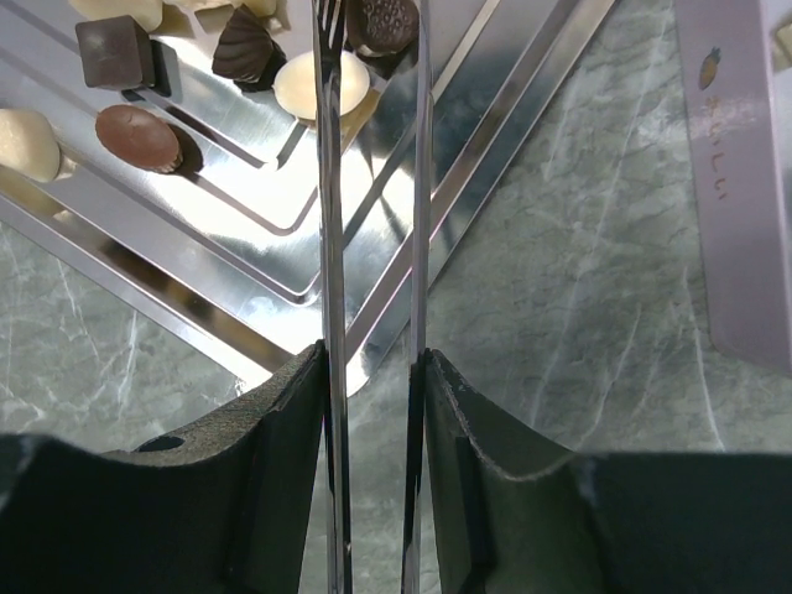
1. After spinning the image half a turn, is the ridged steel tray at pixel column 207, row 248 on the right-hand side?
yes
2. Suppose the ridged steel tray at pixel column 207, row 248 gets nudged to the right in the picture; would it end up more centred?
yes
